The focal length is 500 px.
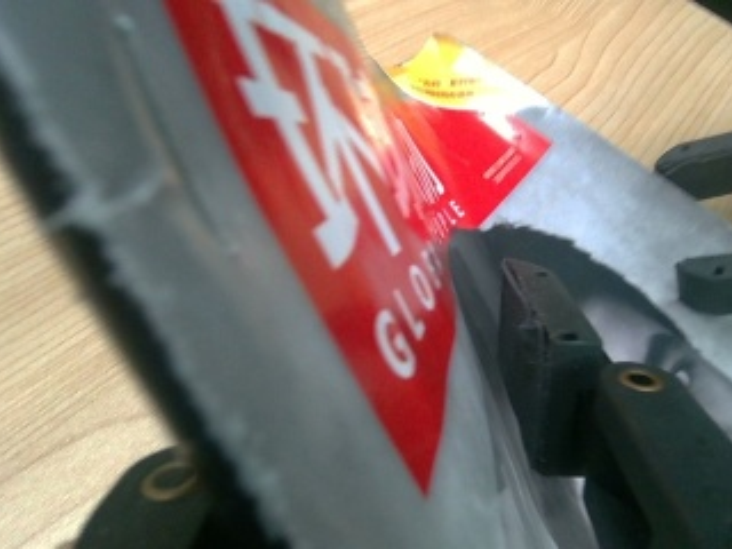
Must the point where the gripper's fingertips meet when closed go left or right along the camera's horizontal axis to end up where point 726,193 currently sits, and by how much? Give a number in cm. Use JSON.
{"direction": "right", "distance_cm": 11.3}

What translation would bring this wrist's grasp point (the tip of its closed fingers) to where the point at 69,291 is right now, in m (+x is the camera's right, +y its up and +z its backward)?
(-0.098, 0.003, -0.026)

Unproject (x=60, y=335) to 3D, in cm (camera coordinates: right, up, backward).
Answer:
(-7.6, -1.5, -13.2)

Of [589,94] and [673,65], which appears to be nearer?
[589,94]

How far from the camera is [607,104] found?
0.215 meters

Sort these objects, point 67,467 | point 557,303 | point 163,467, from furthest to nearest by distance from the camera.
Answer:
point 67,467, point 557,303, point 163,467

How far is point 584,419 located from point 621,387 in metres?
0.015

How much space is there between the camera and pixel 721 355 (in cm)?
15.0

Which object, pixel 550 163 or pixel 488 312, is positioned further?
pixel 550 163

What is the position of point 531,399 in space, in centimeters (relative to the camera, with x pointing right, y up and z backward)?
(2.8, -2.1, -8.3)

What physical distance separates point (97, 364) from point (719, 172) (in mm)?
203

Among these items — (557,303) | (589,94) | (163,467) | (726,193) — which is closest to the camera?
(163,467)

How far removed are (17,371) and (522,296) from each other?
0.391 feet

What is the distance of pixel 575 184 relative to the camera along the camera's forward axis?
175 mm

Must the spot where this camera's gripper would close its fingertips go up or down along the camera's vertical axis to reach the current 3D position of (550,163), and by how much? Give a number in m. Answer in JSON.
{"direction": "up", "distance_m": 0.049}

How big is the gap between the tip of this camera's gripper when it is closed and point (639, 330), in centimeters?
7.7

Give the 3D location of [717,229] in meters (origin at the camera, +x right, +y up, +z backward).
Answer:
(0.127, 0.016, -0.168)

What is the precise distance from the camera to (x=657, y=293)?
15.8 centimetres

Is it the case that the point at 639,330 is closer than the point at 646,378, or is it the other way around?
the point at 646,378

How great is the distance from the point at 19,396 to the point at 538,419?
0.118 meters

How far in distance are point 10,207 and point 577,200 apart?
0.178 meters

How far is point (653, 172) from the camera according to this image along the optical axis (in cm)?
17.7

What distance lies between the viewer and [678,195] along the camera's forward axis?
17.3 cm

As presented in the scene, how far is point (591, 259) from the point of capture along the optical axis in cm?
16.3

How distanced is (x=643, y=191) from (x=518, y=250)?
0.189ft

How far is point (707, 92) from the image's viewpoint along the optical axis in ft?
0.766

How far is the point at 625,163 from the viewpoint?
0.583 feet
